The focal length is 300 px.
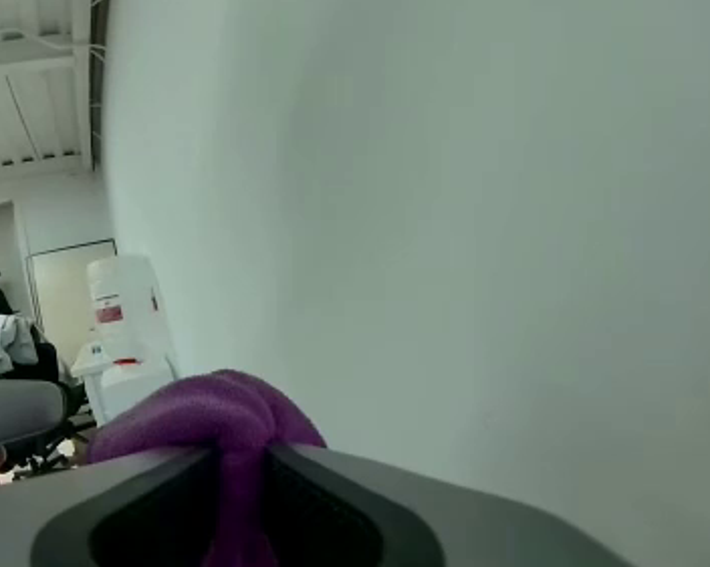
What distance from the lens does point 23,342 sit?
3.873ft

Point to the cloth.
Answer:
[245, 555]

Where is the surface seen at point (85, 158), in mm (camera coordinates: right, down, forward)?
(-2827, -1470, 2352)

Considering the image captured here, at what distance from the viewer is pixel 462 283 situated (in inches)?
8.18

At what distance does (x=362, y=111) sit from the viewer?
228 millimetres

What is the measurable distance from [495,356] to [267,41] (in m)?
0.361

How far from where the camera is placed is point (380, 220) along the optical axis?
0.243m

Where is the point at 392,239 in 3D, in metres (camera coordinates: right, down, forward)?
(0.029, -0.034, 0.239)

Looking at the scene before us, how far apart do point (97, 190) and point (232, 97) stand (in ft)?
12.409

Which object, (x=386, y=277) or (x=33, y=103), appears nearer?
(x=386, y=277)

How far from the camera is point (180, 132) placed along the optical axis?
51.3 centimetres

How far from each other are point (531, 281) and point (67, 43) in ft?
7.952

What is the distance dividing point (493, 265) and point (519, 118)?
8.5cm

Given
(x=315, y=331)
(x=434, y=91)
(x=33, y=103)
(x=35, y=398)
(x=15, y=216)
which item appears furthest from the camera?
(x=15, y=216)

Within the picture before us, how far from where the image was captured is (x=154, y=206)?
31.67 inches

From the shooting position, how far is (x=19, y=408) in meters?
0.076

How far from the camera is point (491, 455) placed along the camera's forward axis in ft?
0.686

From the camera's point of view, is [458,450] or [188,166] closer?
[458,450]
